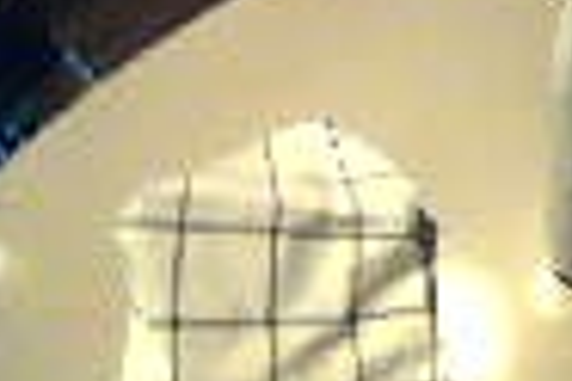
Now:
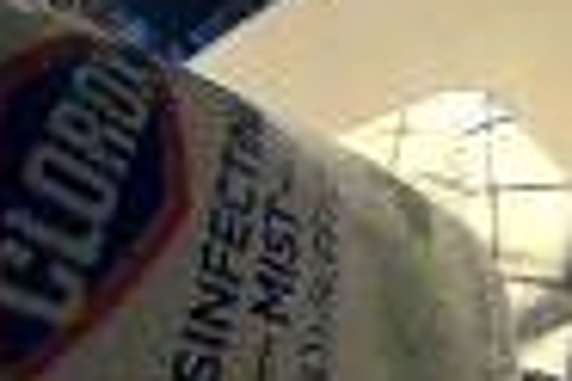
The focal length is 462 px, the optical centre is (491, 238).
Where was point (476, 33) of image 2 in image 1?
[308, 83]
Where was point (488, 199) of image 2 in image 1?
[345, 188]
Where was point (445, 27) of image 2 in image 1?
[281, 81]
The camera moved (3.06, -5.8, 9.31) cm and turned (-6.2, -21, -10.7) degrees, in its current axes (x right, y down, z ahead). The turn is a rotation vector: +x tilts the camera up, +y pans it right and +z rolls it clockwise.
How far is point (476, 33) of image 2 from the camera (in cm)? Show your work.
In image 1: (308, 83)
Lens distortion: too large to triangulate
Depth ≈ 40.0 cm
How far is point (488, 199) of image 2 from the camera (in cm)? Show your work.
In image 1: (345, 188)
Lens distortion: small
Without the rotation = (345, 188) rotated by (6.2, 21, 10.7) degrees = (533, 129)
Shift in y = 129 - 199 = -70 px
Pixels from centre = 129 - 238 = -109 px
Depth = (focal length · move down - pixels from centre · move ahead) / shift = (462 · (-5.8) - (-109) · 9.31) / (-70) = (-2679.6 - (-1014.79)) / (-70) = -1664.81 / (-70) = 23.8 cm
